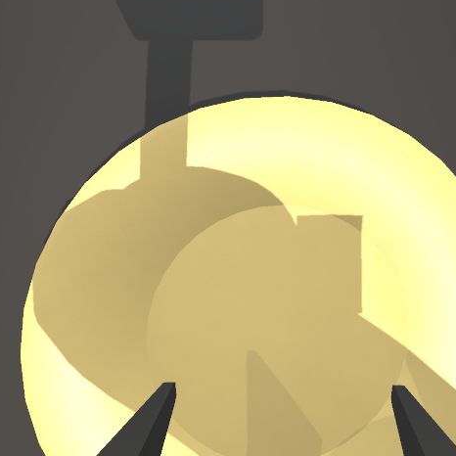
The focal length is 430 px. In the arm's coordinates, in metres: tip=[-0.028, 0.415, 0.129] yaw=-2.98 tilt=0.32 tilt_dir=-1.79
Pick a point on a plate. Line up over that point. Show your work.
Plate: pixel (268, 290)
Going straight down, the gripper lands at: (266, 322)
Gap right in the image ≈ 0.001 m
Gap up in the image ≈ 0.014 m
Image right, in the arm's axes = (cos(yaw), sin(yaw)) = (cos(-2.98), sin(-2.98)) = (-0.987, -0.161)
Image up, in the arm's axes = (-sin(yaw), cos(yaw)) = (0.161, -0.987)
Move = gap right × image right + gap up × image up = 0.001 × (-0.987, -0.161) + 0.014 × (0.161, -0.987) = (0.001, -0.014) m
Goal = tip + move = (-0.028, 0.415) + (0.001, -0.014) = (-0.027, 0.401) m
Length of the move = √(0.001² + (-0.014)²) = 0.014 m
Lined up before moving (within 0.02 m)? 0.014 < 0.02, so yes
